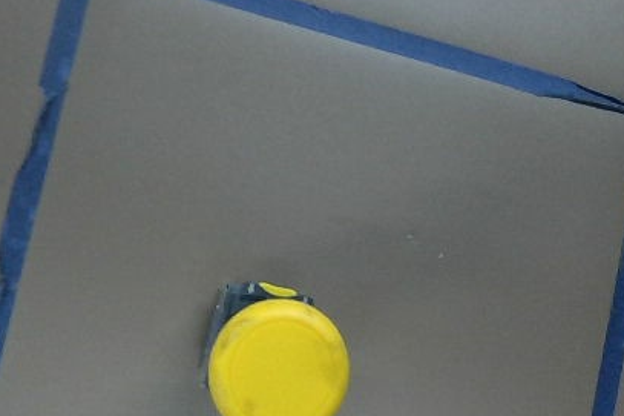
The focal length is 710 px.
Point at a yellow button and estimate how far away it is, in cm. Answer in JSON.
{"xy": [279, 359], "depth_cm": 18.9}
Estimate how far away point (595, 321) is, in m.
0.293
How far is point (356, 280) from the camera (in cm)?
27.4
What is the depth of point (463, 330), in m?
0.282
